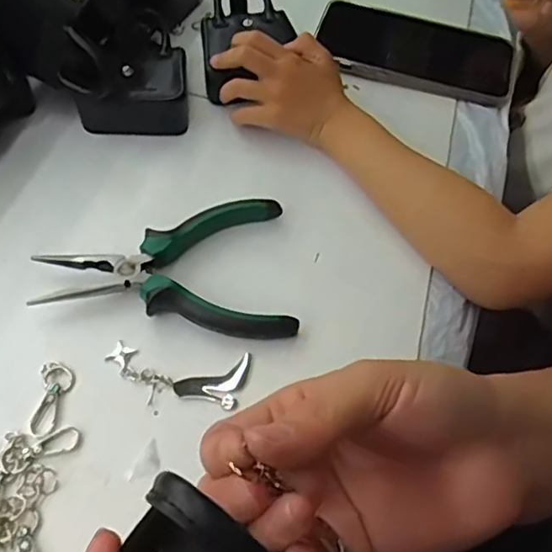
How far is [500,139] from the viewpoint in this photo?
44.4cm

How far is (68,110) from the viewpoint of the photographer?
1.447 ft

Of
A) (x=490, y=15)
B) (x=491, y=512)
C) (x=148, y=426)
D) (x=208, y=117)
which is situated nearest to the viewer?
(x=491, y=512)

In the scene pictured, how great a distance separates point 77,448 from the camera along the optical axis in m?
0.318

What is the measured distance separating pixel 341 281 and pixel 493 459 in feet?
0.576

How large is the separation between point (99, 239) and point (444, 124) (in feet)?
0.884

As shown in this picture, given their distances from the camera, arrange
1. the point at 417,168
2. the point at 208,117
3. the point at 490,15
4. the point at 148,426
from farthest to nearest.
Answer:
the point at 490,15, the point at 208,117, the point at 417,168, the point at 148,426

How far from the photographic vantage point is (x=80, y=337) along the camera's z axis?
34.9cm

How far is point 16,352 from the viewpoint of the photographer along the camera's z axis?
34.2 centimetres

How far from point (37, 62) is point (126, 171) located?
9.1cm

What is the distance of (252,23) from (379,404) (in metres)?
0.352

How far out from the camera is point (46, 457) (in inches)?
12.32

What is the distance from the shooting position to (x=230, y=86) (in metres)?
0.421

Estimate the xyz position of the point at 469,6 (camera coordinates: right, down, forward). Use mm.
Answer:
(180, -250, 553)

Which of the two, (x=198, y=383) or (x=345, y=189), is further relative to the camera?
(x=345, y=189)

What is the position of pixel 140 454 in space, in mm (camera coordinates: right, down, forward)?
(-72, 94, 317)

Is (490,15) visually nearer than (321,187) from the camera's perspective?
No

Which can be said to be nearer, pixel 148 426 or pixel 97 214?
pixel 148 426

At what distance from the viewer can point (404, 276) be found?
1.245ft

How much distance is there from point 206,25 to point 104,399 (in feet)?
0.955

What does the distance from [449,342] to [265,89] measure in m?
0.208

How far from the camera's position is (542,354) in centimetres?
55.7

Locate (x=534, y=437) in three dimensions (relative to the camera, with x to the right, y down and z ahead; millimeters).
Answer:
(102, 64, 238)
